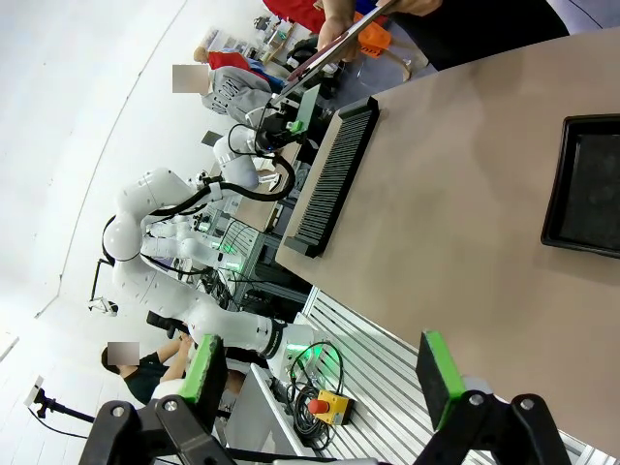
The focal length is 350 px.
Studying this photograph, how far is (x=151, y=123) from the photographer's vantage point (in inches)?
181.27

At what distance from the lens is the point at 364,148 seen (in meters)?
0.935

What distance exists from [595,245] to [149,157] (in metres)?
5.317

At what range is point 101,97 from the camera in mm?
4172

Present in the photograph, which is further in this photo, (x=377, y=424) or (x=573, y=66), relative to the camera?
(x=377, y=424)

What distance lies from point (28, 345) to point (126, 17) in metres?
4.749

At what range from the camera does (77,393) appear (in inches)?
112.33

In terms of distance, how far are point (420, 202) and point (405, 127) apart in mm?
244

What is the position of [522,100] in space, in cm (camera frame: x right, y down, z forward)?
(36.4, -24.1, 49.1)

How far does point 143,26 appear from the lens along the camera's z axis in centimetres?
415.9

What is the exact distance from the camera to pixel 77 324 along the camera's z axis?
4.129 m

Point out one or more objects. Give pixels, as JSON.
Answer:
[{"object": "PCB", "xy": [308, 105]}]

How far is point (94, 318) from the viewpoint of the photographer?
455.1cm

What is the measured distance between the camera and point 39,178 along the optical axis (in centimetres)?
399.0

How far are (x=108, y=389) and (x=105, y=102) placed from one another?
3.911 m

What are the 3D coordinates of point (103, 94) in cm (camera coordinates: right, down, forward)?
(-305.2, -213.4, 417.5)

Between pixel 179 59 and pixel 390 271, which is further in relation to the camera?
pixel 179 59
